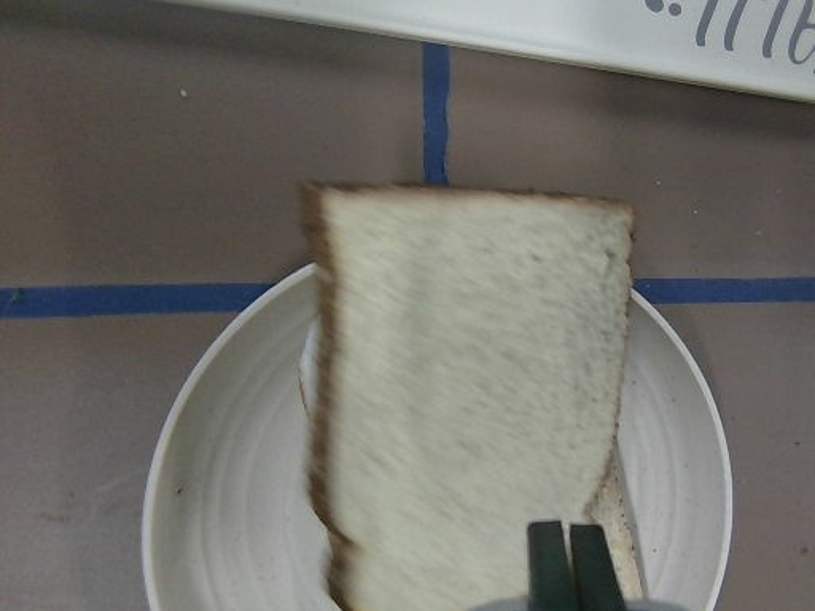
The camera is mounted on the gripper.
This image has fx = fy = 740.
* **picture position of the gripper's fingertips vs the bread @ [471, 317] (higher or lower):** lower
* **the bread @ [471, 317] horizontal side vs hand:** left
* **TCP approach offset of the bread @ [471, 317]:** 5.9 cm
